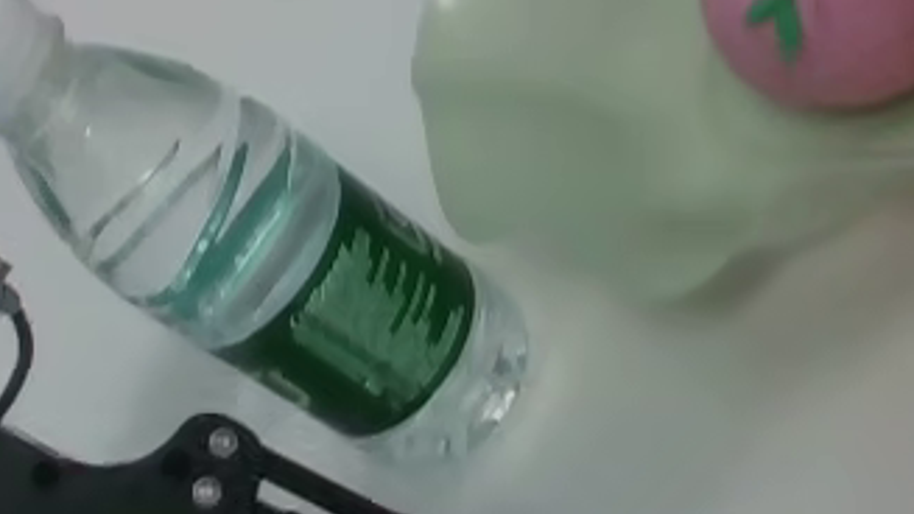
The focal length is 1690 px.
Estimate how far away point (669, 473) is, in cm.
41.2
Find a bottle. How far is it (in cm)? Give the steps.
Location: (177, 185)
Endpoints: (154, 317), (281, 119)
Apparent span = √((281 − 154)² + (317 − 119)²) = 235 px
Real span ≈ 5.7 cm
Depth = focal length × real span ÷ apparent span = 1690 × 5.7 ÷ 235 = 41.0 cm
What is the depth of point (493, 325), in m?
0.453
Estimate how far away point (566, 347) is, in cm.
45.8
